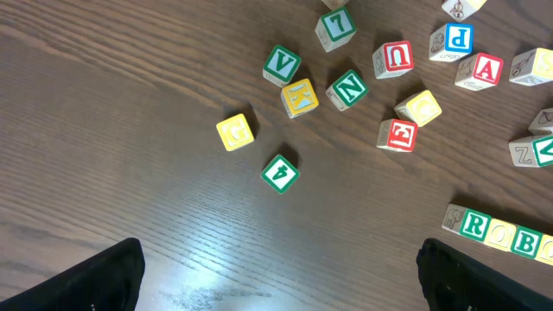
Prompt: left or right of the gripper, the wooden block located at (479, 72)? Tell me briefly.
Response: Relative to the end effector, the wooden block located at (479, 72) falls on the right.

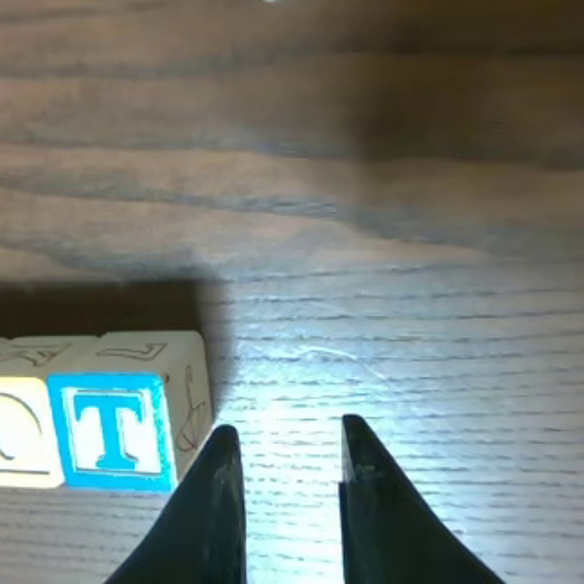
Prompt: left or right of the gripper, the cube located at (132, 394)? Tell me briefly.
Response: Relative to the end effector, the cube located at (132, 394) falls on the left.

